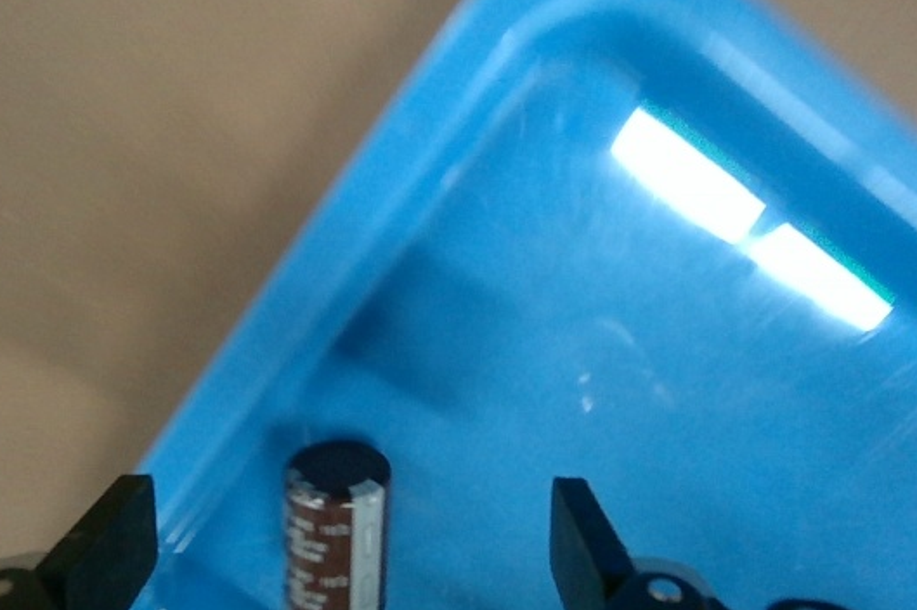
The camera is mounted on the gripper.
In the approach direction, what's the distance between the fingertips and the dark brown cylindrical electrolytic capacitor at pixel (338, 479)? [millimeters] A rough figure will do.
Answer:
11mm.
Which way is the dark brown cylindrical electrolytic capacitor at pixel (338, 479) from the fingertips, left or right, and how far? [millimeters] A rough figure will do.
Answer:
Left: 4mm.
